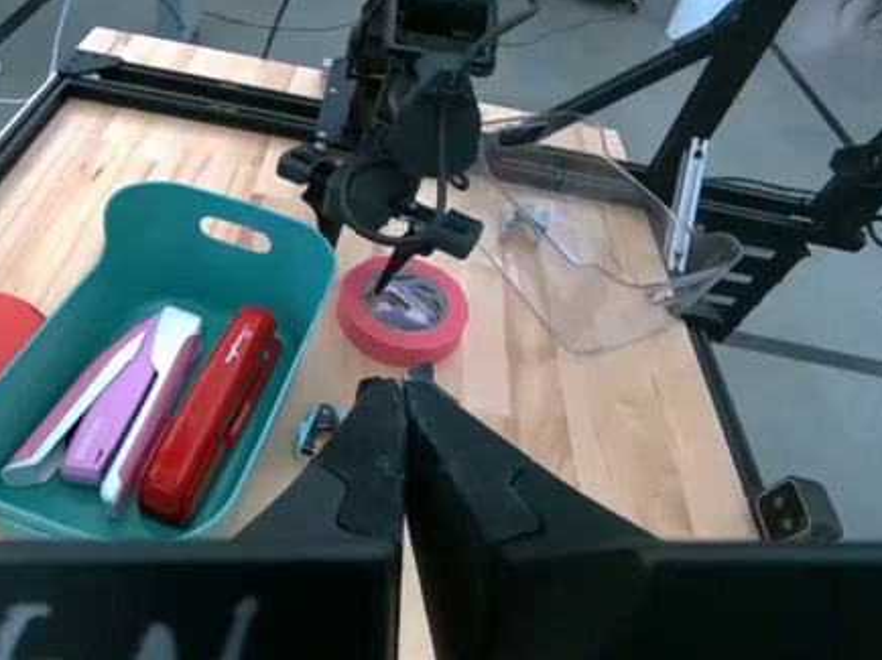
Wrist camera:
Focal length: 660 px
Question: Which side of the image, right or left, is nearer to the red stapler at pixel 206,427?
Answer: left

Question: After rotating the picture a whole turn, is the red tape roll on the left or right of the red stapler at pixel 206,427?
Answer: right

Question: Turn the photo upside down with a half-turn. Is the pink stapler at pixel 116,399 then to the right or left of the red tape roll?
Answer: right

